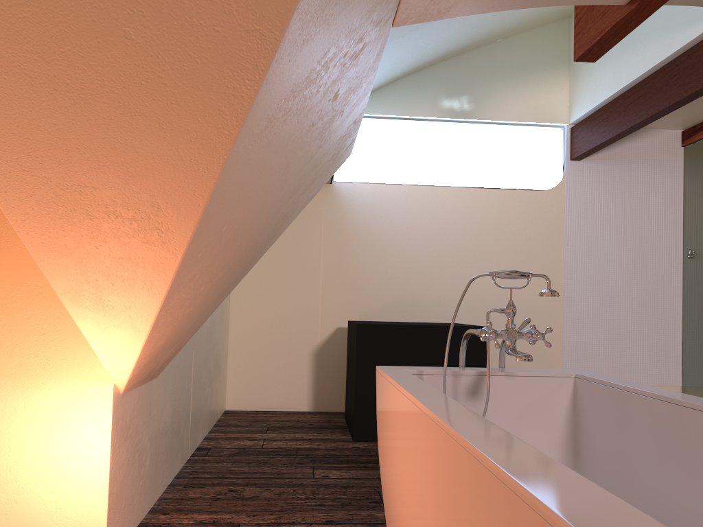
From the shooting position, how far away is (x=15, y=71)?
3.07 ft

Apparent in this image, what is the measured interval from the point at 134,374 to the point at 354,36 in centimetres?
131

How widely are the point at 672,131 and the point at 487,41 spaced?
1828mm

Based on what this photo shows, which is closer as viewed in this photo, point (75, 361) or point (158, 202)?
point (158, 202)

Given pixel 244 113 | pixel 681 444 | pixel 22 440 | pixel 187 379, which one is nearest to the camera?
pixel 244 113

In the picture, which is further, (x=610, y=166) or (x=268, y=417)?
(x=610, y=166)

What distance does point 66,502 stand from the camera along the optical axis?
6.52 ft

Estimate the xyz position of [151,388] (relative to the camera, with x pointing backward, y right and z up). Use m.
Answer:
(-2.50, -0.82, -0.41)

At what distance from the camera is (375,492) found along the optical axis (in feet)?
9.52

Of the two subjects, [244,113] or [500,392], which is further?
[500,392]

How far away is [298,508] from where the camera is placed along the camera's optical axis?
2.65m

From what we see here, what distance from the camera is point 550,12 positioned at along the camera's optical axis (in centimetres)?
513

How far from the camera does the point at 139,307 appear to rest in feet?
5.12

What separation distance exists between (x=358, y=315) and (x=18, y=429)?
10.9ft

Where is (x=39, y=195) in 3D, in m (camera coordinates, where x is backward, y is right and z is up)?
(-1.18, -0.60, 0.18)

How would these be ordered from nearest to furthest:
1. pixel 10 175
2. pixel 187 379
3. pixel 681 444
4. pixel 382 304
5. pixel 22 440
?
pixel 10 175 → pixel 681 444 → pixel 22 440 → pixel 187 379 → pixel 382 304

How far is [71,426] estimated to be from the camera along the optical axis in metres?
1.99

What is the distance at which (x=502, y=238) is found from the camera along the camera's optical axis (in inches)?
205

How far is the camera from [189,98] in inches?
38.8

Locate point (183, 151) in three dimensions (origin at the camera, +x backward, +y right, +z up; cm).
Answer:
(-109, -30, 24)

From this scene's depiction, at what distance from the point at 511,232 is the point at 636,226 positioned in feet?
3.69

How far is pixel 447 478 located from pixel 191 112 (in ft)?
2.65

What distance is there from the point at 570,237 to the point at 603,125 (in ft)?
3.21
